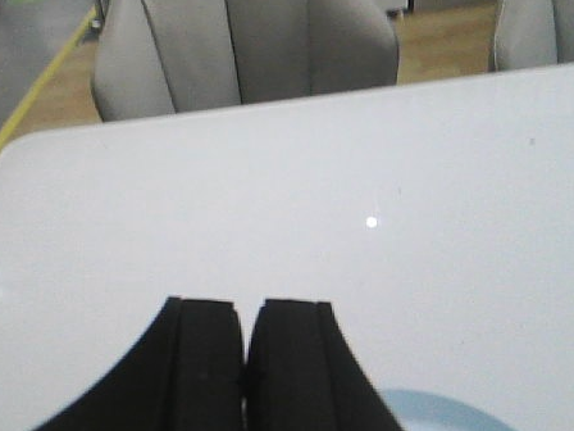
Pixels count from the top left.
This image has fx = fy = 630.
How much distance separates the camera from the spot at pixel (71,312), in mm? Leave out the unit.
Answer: 535
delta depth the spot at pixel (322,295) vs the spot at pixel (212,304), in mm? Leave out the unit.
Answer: 407
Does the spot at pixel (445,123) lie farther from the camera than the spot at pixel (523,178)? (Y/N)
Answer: Y.
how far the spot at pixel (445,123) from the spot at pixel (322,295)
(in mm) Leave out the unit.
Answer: 313
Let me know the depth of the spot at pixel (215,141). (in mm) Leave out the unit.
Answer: 761
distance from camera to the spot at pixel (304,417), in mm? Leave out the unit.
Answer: 84
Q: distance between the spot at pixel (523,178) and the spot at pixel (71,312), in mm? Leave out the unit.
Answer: 441
